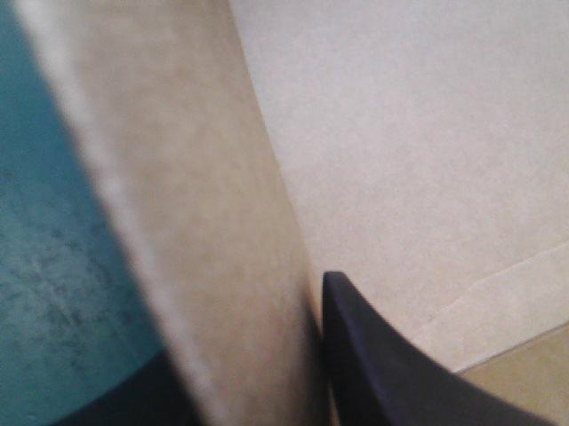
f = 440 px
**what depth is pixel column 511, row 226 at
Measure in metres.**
0.180 metres

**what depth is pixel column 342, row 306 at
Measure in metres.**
0.096 metres

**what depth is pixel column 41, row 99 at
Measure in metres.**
0.148 metres

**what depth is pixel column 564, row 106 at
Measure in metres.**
0.173 metres

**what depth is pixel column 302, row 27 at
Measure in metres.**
0.155 metres

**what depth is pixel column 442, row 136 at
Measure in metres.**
0.169 metres

